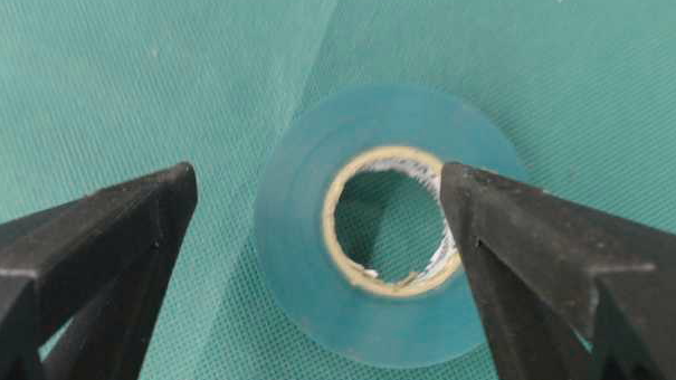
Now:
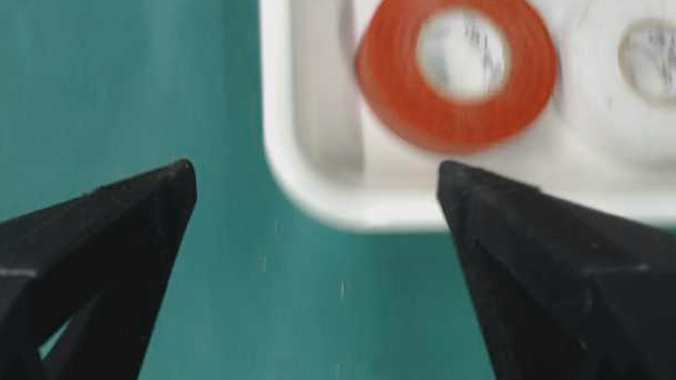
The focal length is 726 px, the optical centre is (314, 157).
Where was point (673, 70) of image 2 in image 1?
out of view
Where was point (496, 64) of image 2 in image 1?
out of view
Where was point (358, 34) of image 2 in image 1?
out of view
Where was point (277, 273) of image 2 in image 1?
out of view
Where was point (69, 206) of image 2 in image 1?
on the gripper
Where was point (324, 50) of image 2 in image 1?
out of view
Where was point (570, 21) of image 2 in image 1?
out of view
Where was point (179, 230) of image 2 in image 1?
on the gripper
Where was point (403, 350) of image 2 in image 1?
out of view
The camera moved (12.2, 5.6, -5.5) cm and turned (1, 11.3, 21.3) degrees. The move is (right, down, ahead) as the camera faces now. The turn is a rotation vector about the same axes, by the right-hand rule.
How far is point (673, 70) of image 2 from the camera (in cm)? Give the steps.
Match in image 1: out of view, so can't triangulate
Estimated depth ~ 30.0 cm
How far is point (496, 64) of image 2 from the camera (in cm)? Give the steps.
Match in image 1: out of view, so can't triangulate
Estimated depth ~ 27.8 cm
